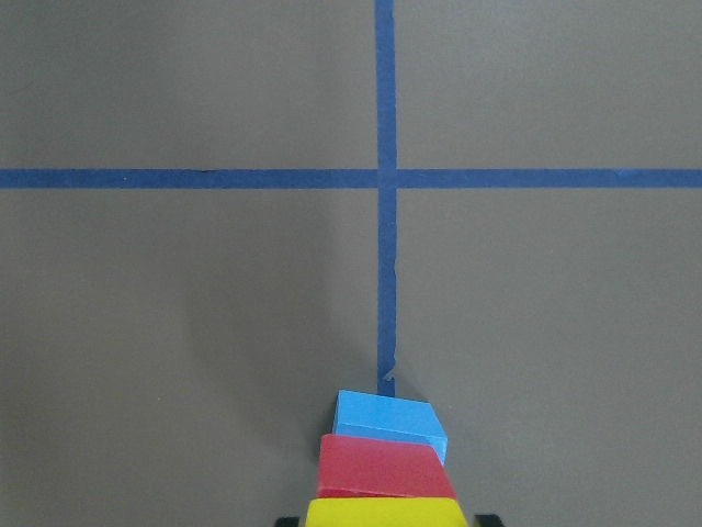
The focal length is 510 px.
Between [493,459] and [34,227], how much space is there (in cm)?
27.4

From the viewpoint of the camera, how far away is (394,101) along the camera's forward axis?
26.6cm

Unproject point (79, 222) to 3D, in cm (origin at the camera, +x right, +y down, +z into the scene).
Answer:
(-14.2, -2.3, 26.5)

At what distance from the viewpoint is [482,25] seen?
0.264m

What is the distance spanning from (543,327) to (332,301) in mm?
115

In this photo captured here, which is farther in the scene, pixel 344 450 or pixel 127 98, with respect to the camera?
pixel 127 98

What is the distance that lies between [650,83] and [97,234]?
0.991ft

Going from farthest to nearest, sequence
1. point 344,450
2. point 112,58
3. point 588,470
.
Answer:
point 588,470, point 112,58, point 344,450

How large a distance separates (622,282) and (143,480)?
0.919ft

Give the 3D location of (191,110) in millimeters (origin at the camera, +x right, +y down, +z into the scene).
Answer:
(-83, -80, 263)

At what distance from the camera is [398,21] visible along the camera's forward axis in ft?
0.864

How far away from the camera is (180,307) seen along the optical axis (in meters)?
0.270

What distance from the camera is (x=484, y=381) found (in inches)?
10.87

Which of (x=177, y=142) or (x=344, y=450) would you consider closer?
(x=344, y=450)

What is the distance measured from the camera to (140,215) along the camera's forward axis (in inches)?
10.48

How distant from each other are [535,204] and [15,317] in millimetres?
281

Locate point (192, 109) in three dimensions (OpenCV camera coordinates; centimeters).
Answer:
(-8.2, -8.1, 26.3)

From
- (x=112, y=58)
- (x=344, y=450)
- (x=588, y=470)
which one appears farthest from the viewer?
(x=588, y=470)

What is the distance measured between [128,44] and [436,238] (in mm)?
188

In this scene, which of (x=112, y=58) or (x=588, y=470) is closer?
(x=112, y=58)

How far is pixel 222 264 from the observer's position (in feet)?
0.882

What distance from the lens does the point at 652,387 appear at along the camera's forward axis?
27.9 centimetres

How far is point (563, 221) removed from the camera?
0.892 ft
